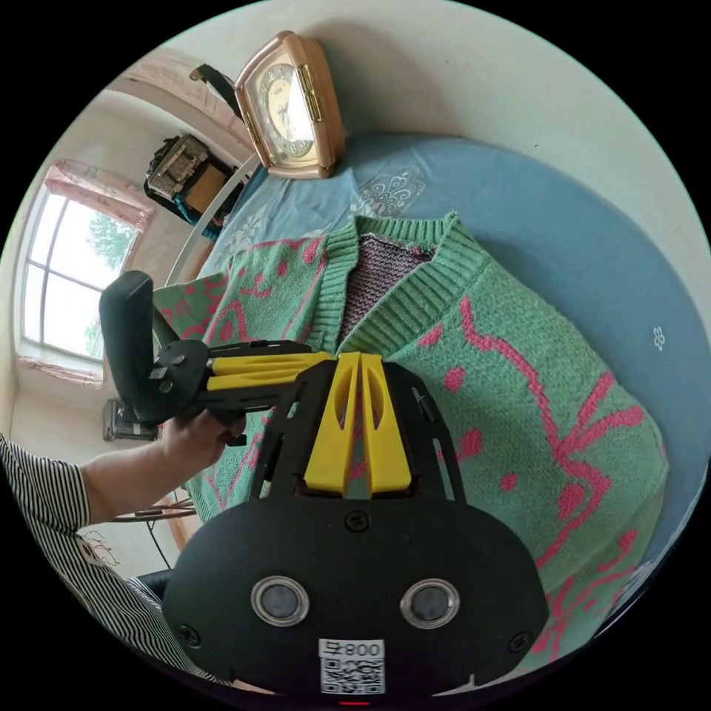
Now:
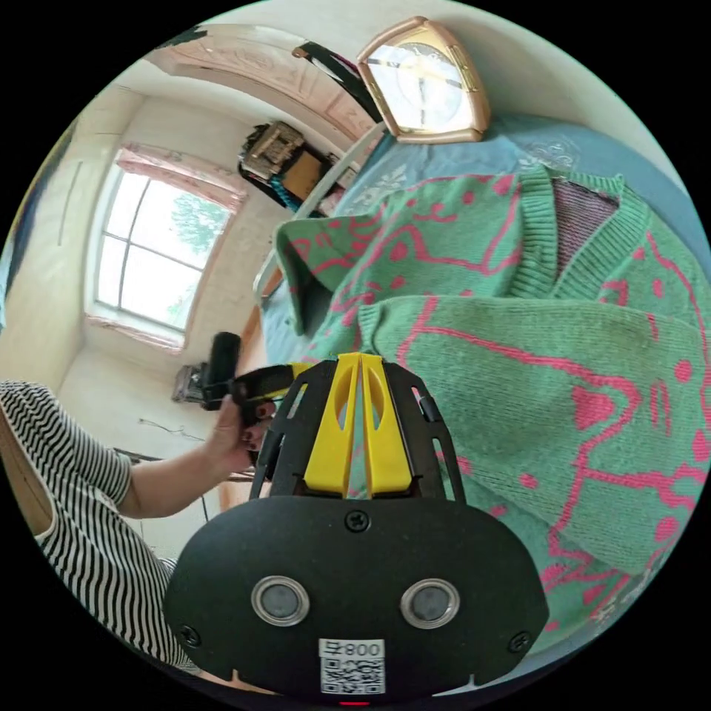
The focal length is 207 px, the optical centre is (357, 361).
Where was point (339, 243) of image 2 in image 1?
[195, 310]
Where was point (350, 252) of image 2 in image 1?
[205, 317]
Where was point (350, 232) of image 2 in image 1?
[206, 294]
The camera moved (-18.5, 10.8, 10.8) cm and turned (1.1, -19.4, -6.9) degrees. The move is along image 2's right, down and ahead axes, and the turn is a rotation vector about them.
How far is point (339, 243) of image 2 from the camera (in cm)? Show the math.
Same point in image 1: (195, 310)
Lens distortion: too large to triangulate
Depth ≈ 43.0 cm
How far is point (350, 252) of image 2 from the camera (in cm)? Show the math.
Same point in image 1: (205, 317)
Lens distortion: too large to triangulate
Depth ≈ 43.2 cm
